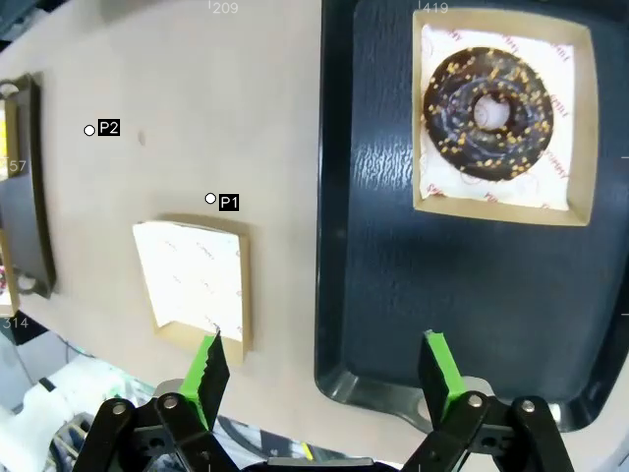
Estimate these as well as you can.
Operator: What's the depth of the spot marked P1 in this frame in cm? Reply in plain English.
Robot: Maybe 34.3 cm.
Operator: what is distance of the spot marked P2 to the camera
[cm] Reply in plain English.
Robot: Roughly 38.5 cm.
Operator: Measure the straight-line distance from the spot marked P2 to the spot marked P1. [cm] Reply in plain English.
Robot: ~22.1 cm
